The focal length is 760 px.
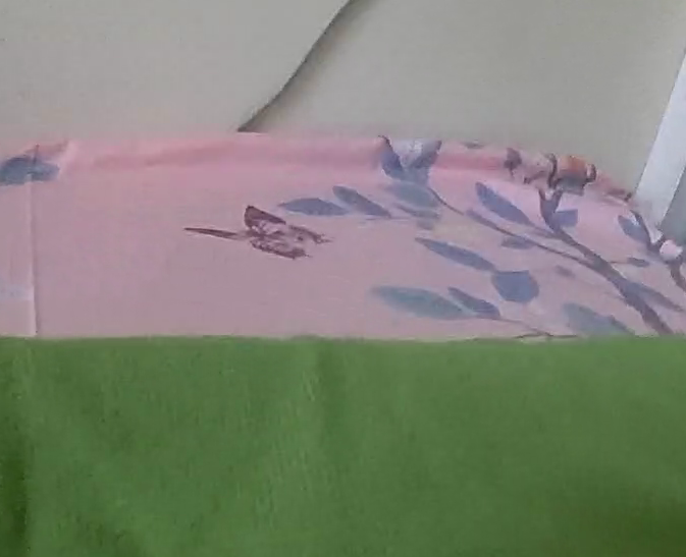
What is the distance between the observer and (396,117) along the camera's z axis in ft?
1.80

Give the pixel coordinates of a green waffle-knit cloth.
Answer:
(322, 503)

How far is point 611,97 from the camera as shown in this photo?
2.055ft

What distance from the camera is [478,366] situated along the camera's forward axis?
212mm

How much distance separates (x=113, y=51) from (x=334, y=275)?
207 millimetres

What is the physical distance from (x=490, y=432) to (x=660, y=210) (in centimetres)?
56.2

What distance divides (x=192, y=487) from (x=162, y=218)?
10.44 inches

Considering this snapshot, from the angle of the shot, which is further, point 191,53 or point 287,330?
point 191,53

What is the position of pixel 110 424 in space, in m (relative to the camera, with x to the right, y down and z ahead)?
(-0.052, 0.031, 0.161)

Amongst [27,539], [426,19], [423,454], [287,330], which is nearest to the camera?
[27,539]

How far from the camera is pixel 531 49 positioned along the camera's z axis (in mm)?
570

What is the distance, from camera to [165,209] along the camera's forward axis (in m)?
0.42

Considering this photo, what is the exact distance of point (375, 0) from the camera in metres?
0.50

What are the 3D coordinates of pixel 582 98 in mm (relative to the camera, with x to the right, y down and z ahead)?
(202, -161, 614)

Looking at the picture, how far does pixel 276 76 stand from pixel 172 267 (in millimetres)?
198

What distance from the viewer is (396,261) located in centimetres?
40.7

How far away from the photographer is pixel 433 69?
541mm

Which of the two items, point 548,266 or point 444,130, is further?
point 444,130

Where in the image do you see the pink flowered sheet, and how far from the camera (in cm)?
(149, 238), 37.5 cm
